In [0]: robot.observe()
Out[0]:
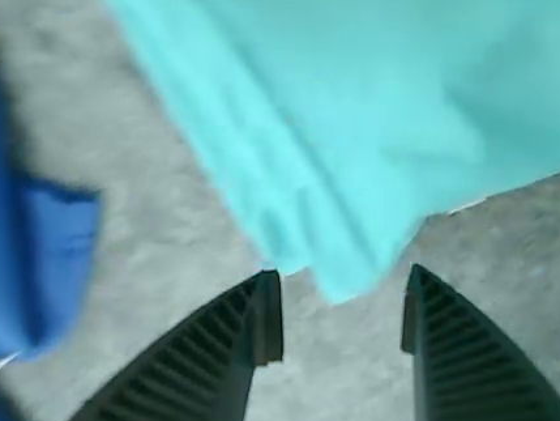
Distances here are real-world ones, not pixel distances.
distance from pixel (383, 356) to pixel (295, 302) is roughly 4.0 centimeters
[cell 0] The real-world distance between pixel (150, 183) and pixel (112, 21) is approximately 5.6 centimeters.
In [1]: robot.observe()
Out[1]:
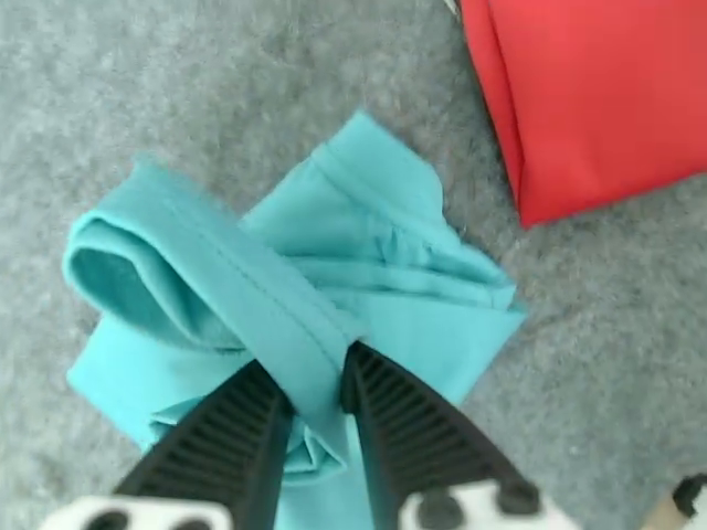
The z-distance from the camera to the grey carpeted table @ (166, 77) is 23.9 centimeters.
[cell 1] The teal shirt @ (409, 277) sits 18.7 centimeters from the camera.
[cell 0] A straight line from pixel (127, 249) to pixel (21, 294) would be 3.7 centimeters long.
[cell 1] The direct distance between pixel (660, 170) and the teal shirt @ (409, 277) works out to 10.2 centimeters.
